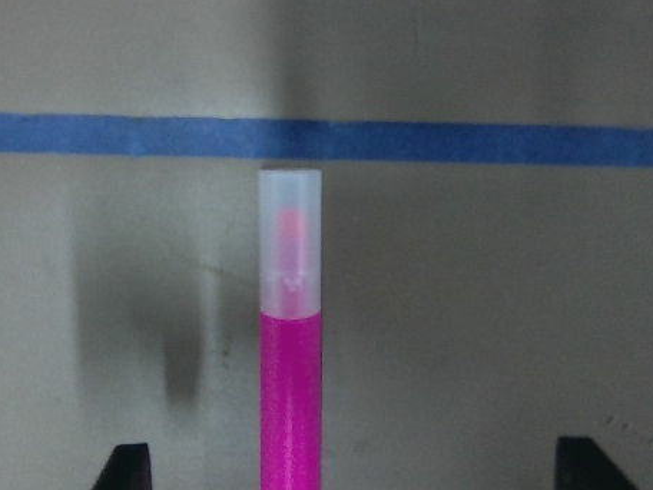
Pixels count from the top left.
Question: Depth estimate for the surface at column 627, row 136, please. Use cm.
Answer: approx. 17.1 centimeters

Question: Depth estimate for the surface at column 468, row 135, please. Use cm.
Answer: approx. 16.9 centimeters

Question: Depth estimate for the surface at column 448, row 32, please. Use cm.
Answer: approx. 16.4 centimeters

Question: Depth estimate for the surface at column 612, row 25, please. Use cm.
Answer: approx. 16.6 centimeters

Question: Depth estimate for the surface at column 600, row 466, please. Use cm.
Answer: approx. 13.4 centimeters

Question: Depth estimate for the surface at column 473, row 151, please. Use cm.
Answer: approx. 17.0 centimeters

